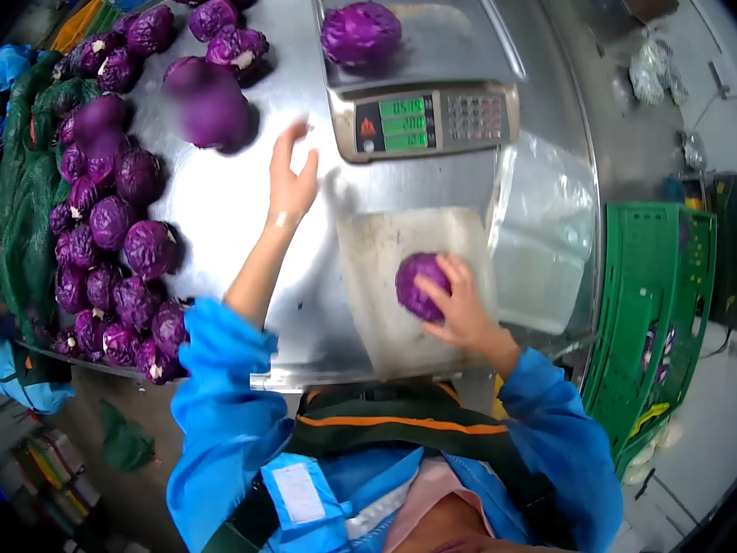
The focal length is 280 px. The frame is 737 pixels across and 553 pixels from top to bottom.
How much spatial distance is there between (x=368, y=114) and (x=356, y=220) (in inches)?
7.20

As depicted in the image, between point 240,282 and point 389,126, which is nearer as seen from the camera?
point 240,282

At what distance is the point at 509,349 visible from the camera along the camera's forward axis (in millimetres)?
370

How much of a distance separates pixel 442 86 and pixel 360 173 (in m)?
0.211

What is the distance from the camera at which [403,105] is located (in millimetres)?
397

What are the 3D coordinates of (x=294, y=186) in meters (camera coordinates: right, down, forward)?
(-0.082, -0.099, 0.296)

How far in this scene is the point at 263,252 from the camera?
29.6 centimetres

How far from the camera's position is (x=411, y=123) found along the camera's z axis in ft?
1.377

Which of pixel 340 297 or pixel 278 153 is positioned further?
pixel 340 297

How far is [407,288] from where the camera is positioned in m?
0.434

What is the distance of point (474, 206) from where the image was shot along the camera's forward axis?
1.661 ft

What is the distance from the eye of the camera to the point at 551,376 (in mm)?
331

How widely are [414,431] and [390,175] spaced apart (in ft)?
1.337

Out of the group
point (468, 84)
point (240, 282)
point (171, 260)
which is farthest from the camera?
point (171, 260)

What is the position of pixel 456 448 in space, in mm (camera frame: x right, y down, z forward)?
(83, 165, 226)

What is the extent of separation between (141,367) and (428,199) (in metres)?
0.675

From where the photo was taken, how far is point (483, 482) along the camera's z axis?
17.9 centimetres

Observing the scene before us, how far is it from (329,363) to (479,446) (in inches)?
14.44

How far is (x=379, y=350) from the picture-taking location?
52.5 cm

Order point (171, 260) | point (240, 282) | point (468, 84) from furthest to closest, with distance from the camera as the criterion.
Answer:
point (171, 260) → point (468, 84) → point (240, 282)

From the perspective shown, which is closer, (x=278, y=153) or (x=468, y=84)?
(x=278, y=153)

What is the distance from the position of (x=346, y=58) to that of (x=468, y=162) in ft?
0.971

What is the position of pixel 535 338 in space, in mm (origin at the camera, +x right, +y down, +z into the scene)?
(372, 142, 546)
